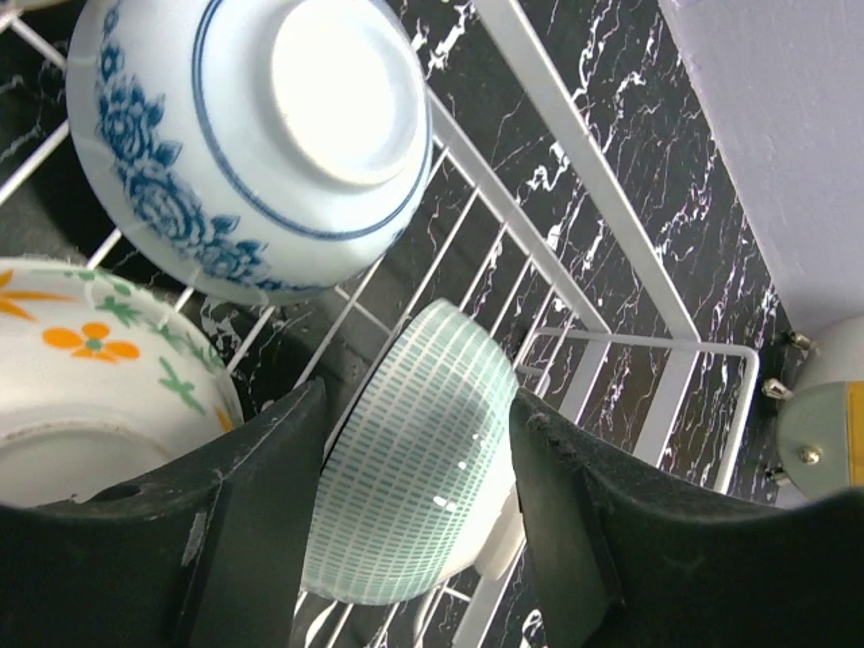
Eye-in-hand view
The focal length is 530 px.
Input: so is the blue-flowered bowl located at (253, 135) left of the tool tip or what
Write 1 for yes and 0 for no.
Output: 1
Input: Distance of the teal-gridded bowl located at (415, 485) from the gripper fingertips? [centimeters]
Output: Looks like 2.9 cm.
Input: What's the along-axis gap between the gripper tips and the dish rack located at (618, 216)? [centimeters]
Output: Looks like 10.3 cm.
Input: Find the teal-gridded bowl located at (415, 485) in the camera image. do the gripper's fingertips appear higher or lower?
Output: The gripper's fingertips are higher in the camera image.
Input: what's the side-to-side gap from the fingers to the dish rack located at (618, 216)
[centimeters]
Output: From here, 8.6 cm to the right.
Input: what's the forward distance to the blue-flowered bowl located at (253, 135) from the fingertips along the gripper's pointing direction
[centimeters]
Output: Estimated 3.9 cm.
